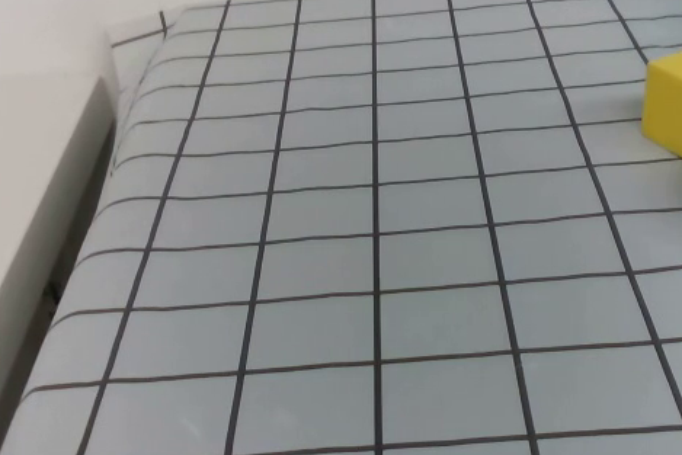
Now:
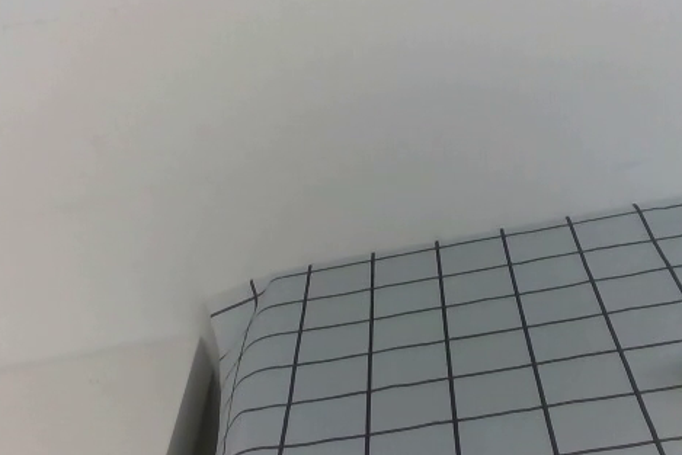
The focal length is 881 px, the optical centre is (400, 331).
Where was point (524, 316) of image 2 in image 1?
[461, 55]
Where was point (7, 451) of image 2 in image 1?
out of view
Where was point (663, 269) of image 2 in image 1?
[615, 21]
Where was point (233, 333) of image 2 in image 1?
[135, 67]
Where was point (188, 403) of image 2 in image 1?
[82, 136]
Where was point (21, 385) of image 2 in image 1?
out of view
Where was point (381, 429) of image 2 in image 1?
[293, 146]
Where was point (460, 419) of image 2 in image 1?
[380, 140]
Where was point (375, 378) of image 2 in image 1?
[291, 102]
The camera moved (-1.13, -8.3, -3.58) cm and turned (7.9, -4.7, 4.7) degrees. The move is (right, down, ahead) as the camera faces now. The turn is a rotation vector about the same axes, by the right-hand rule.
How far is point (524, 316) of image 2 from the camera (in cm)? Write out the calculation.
In image 1: (461, 55)
Lens distortion: small
Corrected for the turn = (461, 55) rotated by (-7.9, 4.7, -4.7) degrees = (514, 175)
Shift in y = 175 - 316 = -141 px
Pixels from centre = 175 - 331 = -156 px
Depth = (focal length * move down - pixels from centre * move ahead) / shift = (881 * (-8.3) - (-156) * (-3.58)) / (-141) = (-7312.3 - 558.48) / (-141) = -7870.78 / (-141) = 55.8 cm
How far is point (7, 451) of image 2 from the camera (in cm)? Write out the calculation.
In image 1: out of view, so can't triangulate
Depth by eye: about 62.8 cm
